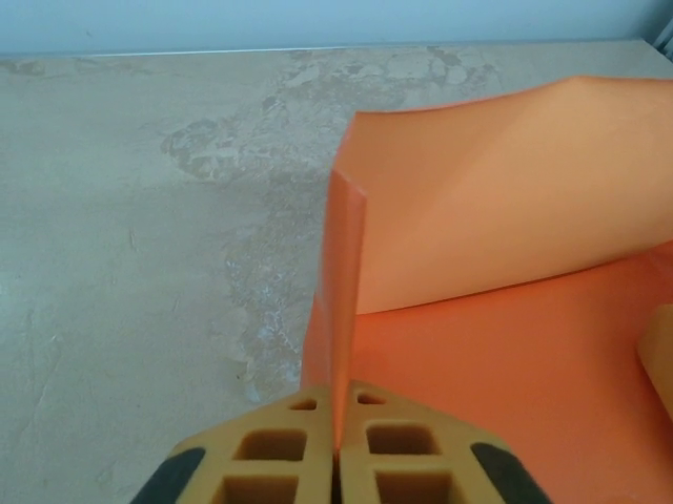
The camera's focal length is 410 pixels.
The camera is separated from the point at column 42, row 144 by 34 cm.
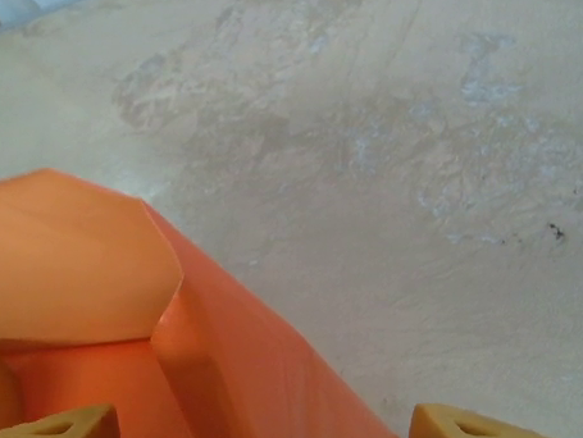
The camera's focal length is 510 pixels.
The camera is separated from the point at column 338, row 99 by 34 cm.
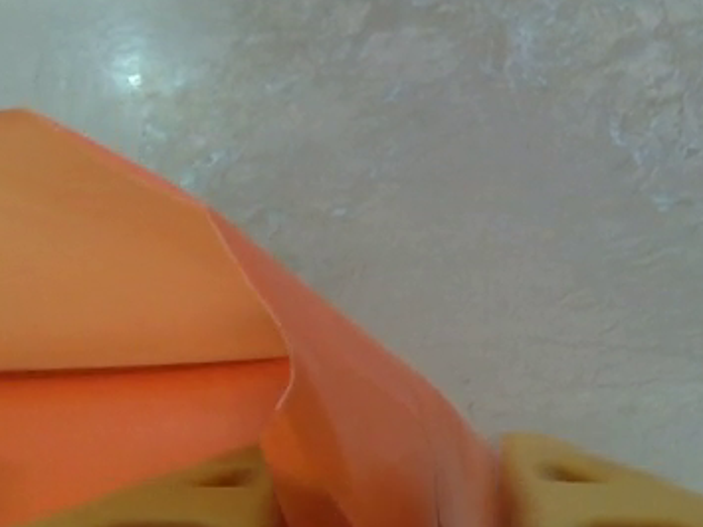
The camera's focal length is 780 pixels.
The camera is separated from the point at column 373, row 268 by 28 cm.
